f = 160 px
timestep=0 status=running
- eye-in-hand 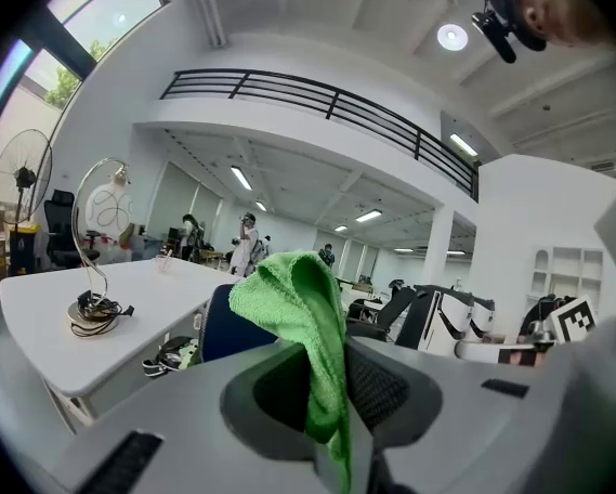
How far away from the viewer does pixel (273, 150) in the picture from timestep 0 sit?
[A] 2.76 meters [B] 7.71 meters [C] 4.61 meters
[A]
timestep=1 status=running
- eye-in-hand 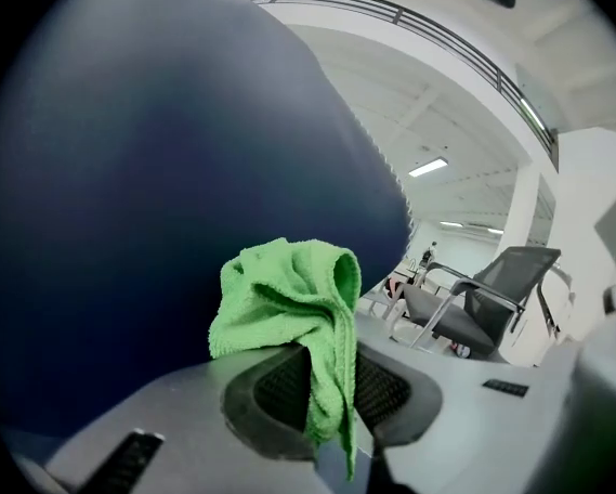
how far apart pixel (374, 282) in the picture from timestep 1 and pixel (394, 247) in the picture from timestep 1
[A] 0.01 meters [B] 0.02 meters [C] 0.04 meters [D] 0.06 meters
[C]
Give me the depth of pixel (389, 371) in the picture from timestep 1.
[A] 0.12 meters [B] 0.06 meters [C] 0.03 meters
[B]
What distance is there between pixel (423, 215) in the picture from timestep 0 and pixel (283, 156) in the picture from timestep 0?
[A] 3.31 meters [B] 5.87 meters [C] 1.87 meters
[A]
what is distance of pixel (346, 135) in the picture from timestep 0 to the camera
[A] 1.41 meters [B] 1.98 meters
[B]
